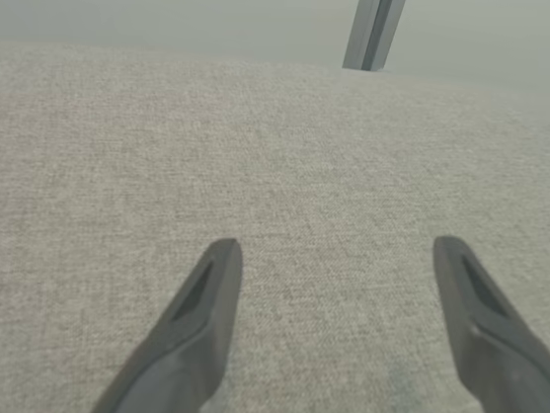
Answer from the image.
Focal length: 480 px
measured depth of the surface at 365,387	4.7 inches
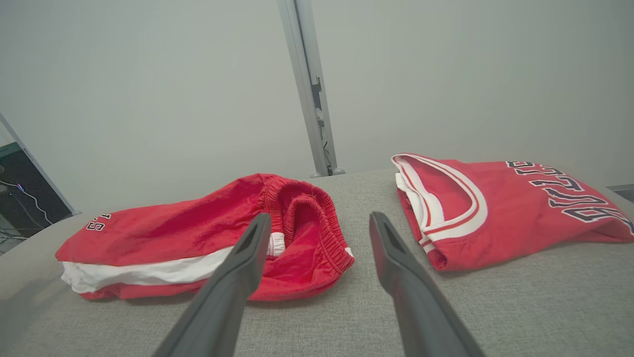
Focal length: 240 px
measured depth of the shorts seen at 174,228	9.4 inches
